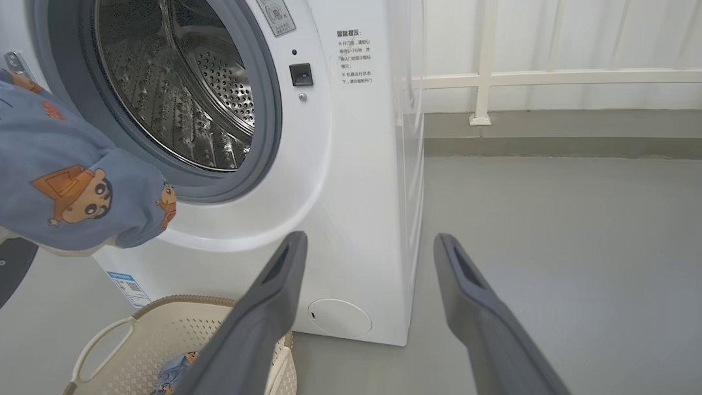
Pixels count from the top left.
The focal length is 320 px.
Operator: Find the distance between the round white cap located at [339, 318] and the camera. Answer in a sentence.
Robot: From the viewpoint of this photo, the round white cap located at [339, 318] is 51.8 cm away.
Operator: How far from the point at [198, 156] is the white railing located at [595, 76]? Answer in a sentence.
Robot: The white railing located at [595, 76] and the point at [198, 156] are 113.0 cm apart.
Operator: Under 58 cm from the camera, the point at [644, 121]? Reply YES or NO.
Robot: NO
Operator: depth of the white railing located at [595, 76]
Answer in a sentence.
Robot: Relative to the camera, the white railing located at [595, 76] sits at a depth of 96.0 cm.
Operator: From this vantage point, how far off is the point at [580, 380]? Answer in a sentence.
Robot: The point at [580, 380] lies at roughly 46.9 cm from the camera.
